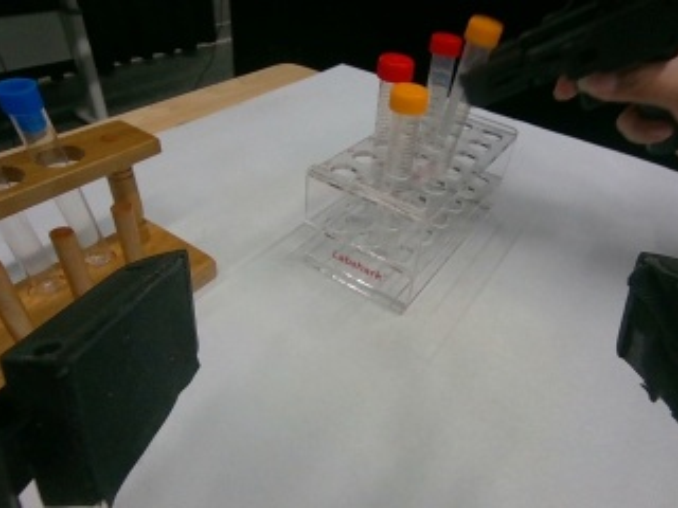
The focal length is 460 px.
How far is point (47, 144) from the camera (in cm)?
21.8
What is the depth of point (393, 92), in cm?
25.1
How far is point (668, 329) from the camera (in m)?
0.080
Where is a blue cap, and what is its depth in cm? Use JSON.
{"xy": [15, 89], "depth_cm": 20.1}
